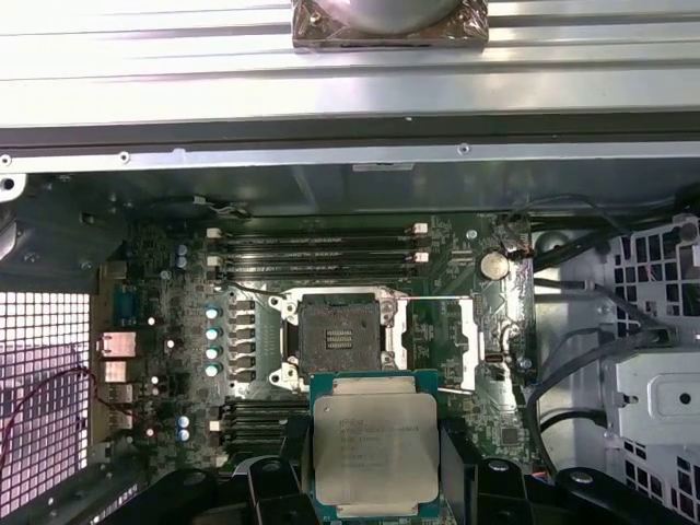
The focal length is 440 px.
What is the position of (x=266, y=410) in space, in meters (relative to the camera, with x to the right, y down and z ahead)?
(-0.058, 0.103, 0.311)

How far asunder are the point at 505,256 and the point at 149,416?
0.282 metres

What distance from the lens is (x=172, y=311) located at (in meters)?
0.320

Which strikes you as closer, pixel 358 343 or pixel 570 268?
pixel 358 343

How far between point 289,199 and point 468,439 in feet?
0.629

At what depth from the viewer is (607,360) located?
0.788 feet

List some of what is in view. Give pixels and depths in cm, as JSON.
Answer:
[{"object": "cpu cover", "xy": [455, 342], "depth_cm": 31.4}]

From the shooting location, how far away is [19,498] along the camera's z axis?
8.76 inches

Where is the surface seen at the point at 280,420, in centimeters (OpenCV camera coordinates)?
(-4.8, 10.9, 30.8)

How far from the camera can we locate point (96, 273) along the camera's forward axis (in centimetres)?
29.3

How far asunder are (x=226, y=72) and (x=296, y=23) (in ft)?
0.220

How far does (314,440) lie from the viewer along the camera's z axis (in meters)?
0.149

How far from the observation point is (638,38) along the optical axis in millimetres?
339

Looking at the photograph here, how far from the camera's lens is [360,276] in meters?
0.317

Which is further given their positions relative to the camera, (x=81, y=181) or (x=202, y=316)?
(x=202, y=316)

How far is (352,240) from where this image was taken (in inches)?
12.59

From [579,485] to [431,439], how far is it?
0.054 metres

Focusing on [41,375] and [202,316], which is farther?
[202,316]
